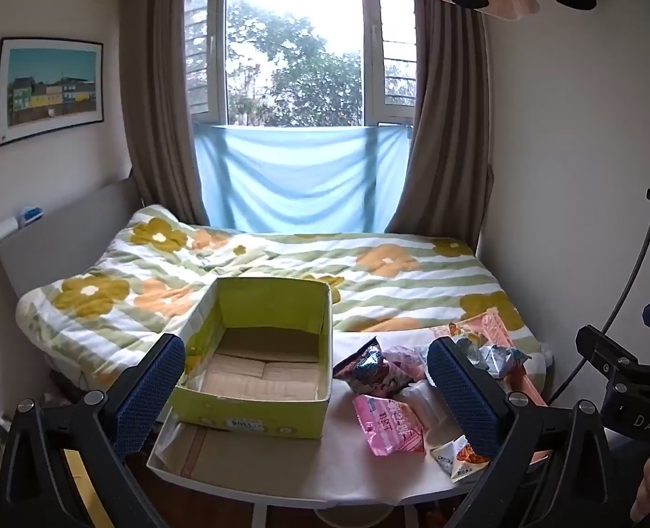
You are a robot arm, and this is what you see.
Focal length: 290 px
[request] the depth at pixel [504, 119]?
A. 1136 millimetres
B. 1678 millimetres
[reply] A
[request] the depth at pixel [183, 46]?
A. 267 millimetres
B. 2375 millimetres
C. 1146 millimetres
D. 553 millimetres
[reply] C
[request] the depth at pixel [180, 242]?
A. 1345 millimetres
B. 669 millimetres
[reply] A
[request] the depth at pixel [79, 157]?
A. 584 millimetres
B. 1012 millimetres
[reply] B
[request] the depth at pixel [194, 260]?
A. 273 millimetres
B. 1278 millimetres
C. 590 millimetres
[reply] B
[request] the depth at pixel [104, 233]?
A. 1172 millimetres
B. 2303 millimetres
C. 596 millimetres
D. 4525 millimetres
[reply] A
